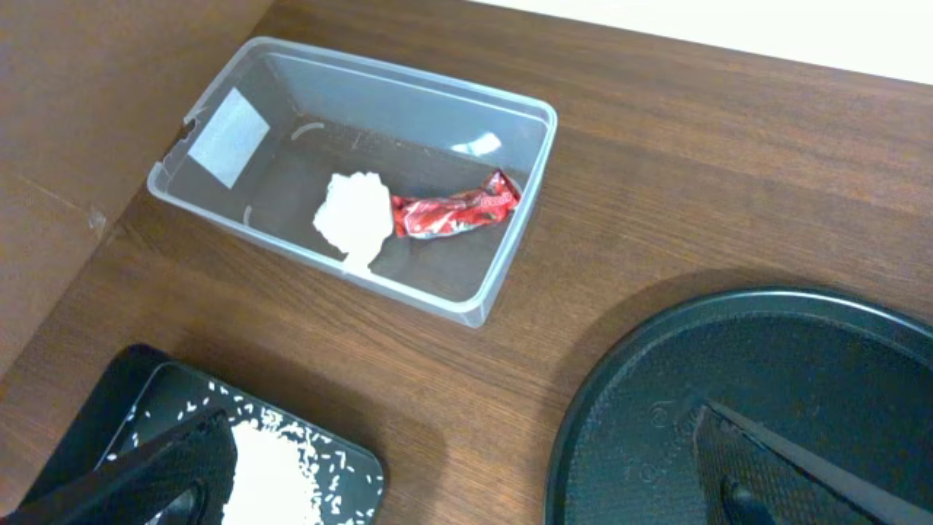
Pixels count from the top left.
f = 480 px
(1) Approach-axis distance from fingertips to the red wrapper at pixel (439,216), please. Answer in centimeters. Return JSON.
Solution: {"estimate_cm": 33.6}
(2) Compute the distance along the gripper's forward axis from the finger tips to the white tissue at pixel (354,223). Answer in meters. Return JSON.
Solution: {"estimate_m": 0.344}
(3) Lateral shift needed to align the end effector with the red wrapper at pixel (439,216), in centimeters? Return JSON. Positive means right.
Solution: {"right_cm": -2.6}
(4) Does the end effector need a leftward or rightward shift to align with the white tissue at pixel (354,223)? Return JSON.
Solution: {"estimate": "left"}
